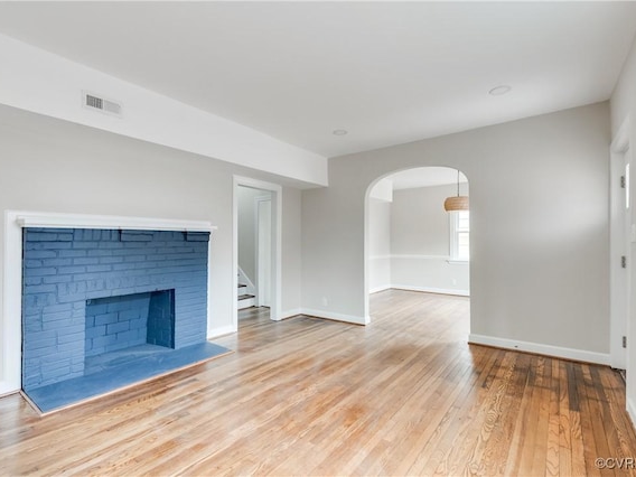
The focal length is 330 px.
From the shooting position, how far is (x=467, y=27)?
2.24m

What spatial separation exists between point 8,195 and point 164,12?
6.66 ft

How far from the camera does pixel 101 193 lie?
3.26 m

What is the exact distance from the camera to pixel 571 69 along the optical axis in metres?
2.84

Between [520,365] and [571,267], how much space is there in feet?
3.93

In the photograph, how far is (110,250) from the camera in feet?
10.3

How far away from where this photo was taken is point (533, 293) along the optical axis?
3850 mm

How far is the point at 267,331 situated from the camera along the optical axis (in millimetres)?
4677

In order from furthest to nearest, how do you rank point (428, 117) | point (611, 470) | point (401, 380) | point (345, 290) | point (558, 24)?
1. point (345, 290)
2. point (428, 117)
3. point (401, 380)
4. point (558, 24)
5. point (611, 470)

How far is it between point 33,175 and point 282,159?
2.73 metres

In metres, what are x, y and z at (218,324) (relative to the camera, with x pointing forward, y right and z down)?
(4.41, -1.33, 1.15)

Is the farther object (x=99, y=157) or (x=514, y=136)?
(x=514, y=136)

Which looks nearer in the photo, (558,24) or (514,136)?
(558,24)

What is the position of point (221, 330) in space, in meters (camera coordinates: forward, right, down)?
(4.41, -1.30, 1.24)

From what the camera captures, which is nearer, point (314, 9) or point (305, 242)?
point (314, 9)

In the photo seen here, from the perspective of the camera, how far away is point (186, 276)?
12.7ft

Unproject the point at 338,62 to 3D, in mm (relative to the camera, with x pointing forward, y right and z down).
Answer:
(2642, 160, -1398)

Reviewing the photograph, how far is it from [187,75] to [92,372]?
2.83m

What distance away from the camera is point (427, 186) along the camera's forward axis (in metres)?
8.56

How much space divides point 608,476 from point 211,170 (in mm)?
4399

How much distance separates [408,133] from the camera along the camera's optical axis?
437 centimetres

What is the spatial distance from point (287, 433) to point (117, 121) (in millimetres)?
2820

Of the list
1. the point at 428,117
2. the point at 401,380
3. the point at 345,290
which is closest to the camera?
the point at 401,380
